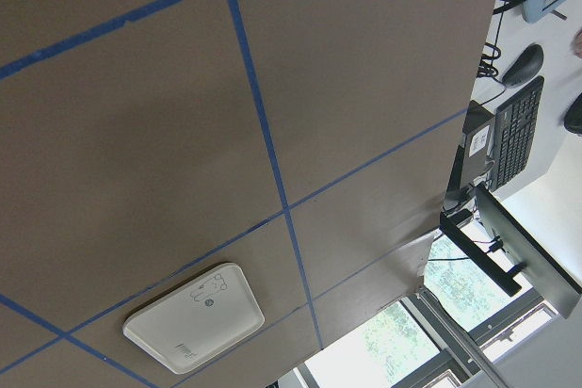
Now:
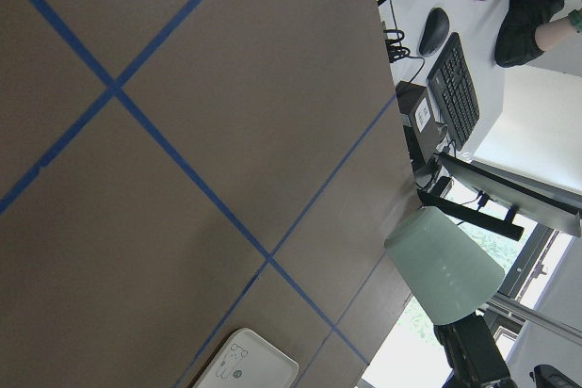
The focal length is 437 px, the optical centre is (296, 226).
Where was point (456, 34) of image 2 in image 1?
[542, 78]
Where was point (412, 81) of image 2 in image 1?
[484, 105]
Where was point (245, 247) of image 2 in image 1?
[270, 188]
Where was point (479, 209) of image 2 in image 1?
[488, 253]
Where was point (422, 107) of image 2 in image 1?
[481, 134]
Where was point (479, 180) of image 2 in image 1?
[503, 224]
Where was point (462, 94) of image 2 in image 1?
[520, 139]
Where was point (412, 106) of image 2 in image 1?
[473, 129]
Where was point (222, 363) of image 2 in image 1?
[201, 286]
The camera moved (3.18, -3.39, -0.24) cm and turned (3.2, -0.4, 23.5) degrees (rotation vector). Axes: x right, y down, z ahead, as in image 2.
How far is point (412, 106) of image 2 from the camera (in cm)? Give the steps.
In image 1: (473, 129)
Lens distortion: small
Corrected for the turn = (473, 129) rotated by (-3.2, 0.4, -23.5) degrees = (426, 91)
Shift in y = 91 - 106 = -15 px
Pixels from centre = 91 - 226 = -135 px
Depth = (focal length * move down - pixels from centre * move ahead) / shift = (437 * (-3.39) - (-135) * (-0.24)) / (-15) = (-1481.43 - 32.4) / (-15) = -1513.83 / (-15) = 100.9 cm
